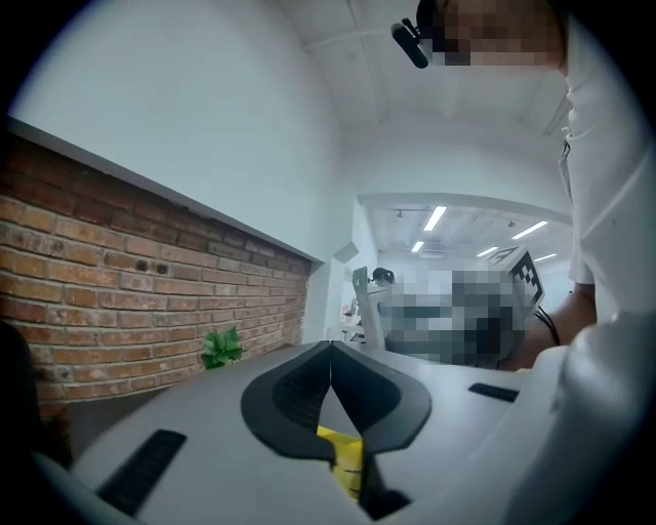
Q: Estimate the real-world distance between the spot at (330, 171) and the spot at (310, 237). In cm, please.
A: About 75.4 centimetres
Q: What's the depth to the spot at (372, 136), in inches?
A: About 58.0 inches
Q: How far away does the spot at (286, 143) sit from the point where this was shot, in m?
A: About 0.729 metres
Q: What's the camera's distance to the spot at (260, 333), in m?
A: About 0.834 metres
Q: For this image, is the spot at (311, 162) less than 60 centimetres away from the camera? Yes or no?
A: No
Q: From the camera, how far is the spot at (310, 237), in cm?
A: About 106.8 centimetres
